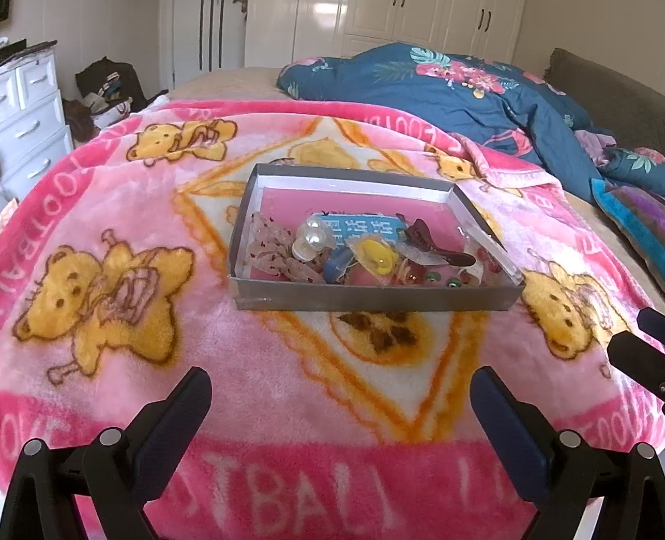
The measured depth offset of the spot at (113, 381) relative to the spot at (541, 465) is 6 inches.
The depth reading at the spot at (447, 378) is 10 inches.
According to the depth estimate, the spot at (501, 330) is 12 inches from the camera.
